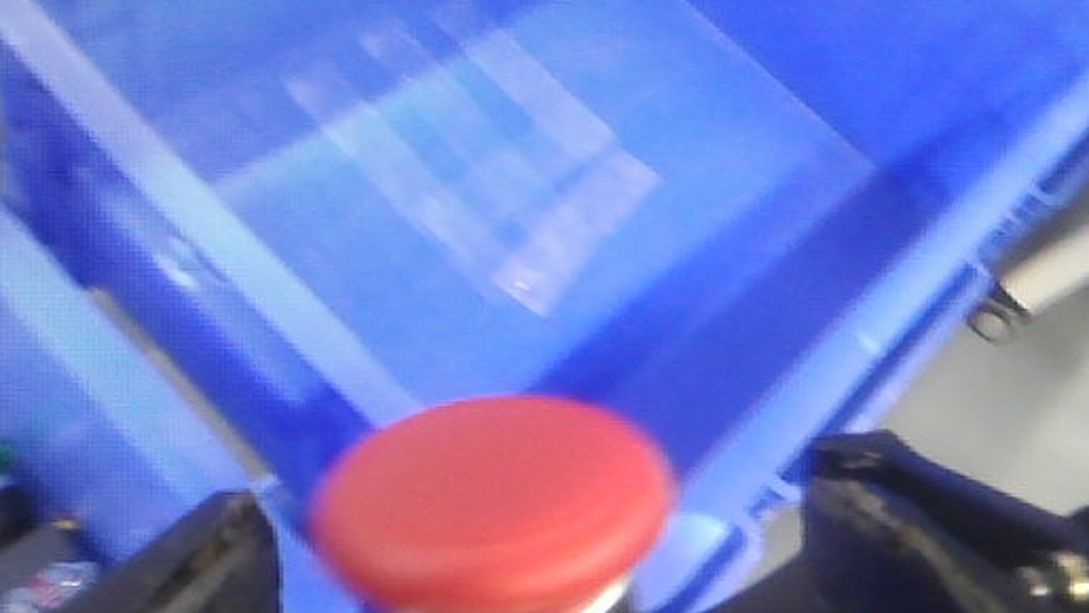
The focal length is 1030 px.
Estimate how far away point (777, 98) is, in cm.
64.3
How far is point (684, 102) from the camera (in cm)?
62.2
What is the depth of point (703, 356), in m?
0.54
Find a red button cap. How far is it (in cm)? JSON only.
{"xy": [483, 516], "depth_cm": 12.3}
